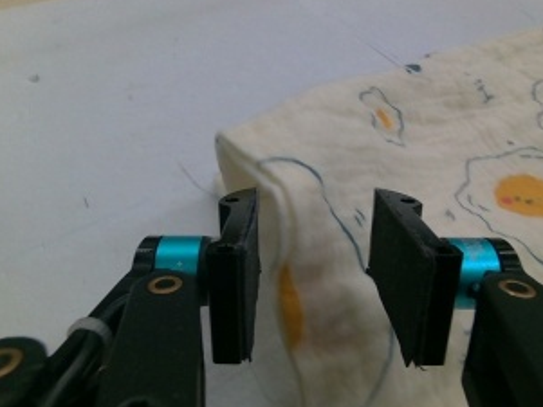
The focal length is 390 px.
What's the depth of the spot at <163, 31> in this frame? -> Along the camera's viewing axis, the spot at <163, 31> is 25.3 centimetres out.
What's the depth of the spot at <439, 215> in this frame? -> Along the camera's viewing axis, the spot at <439, 215> is 16.3 centimetres out.
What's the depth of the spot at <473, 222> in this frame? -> Along the camera's viewing axis, the spot at <473, 222> is 16.2 centimetres out.
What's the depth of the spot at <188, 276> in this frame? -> Along the camera's viewing axis, the spot at <188, 276> is 7.2 centimetres out.
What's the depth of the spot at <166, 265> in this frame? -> Along the camera's viewing axis, the spot at <166, 265> is 8.0 centimetres out.
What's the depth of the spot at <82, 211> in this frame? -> Along the camera's viewing axis, the spot at <82, 211> is 16.1 centimetres out.
